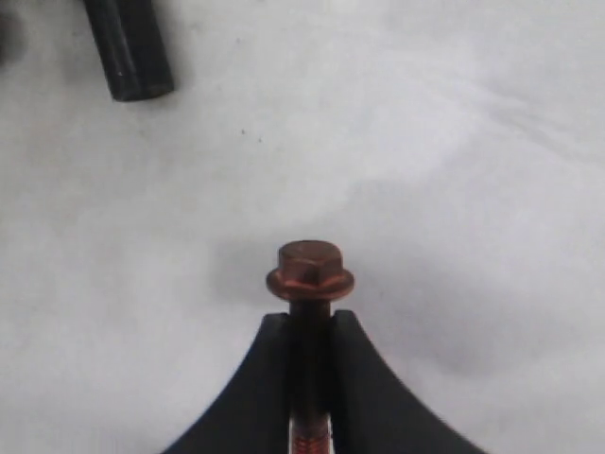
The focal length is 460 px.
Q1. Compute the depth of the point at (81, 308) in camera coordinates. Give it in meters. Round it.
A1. around 0.16 m

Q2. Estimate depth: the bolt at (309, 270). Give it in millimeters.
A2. around 97 mm

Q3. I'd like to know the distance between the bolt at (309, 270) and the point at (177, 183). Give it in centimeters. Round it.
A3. around 7 cm

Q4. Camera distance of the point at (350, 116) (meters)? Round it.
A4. around 0.15 m

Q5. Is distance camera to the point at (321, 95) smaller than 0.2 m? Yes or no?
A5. yes

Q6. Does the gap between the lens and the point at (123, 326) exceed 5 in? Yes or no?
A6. yes

